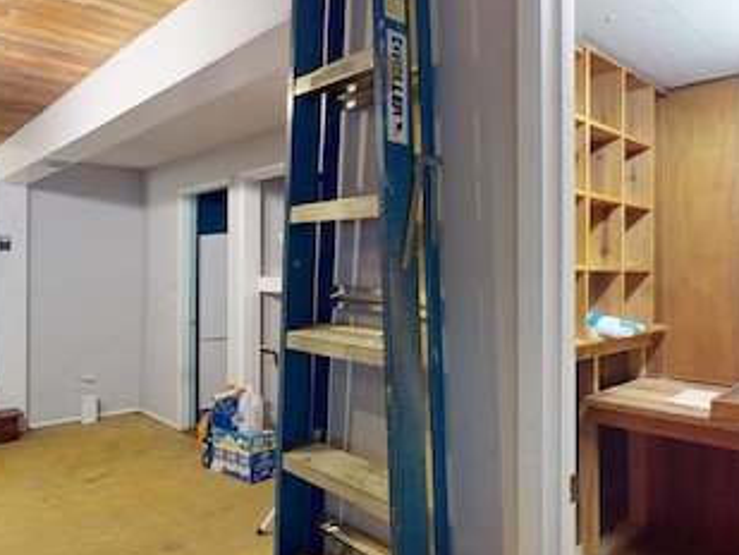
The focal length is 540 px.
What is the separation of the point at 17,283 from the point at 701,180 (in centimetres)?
531

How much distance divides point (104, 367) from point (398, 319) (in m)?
5.21

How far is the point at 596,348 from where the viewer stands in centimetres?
212

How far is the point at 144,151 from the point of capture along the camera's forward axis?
474cm

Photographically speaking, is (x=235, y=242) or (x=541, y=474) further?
(x=235, y=242)

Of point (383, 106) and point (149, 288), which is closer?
point (383, 106)

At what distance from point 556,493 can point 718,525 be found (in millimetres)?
1984

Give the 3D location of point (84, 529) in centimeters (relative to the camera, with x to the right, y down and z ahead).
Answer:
(-138, 130, 327)

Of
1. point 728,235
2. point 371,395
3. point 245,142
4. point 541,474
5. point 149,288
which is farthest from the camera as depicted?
point 149,288

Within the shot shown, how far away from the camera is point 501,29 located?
1.00 metres

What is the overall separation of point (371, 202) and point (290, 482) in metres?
0.72

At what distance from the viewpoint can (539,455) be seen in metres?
0.94

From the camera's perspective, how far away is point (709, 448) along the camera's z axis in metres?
2.27

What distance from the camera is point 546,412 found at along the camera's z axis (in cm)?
94

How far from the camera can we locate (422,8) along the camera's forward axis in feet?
3.66

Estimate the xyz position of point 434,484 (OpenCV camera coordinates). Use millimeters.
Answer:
(140, 405, 1066)

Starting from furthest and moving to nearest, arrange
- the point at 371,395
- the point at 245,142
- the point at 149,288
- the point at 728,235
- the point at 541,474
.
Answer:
1. the point at 149,288
2. the point at 245,142
3. the point at 728,235
4. the point at 371,395
5. the point at 541,474

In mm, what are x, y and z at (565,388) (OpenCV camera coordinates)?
(374, 210, 958)

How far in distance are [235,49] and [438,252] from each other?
1.13 metres

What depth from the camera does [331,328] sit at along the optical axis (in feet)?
4.44

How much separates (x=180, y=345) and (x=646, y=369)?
3.87 meters

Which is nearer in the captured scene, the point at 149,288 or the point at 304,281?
the point at 304,281

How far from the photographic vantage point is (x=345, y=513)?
140 centimetres
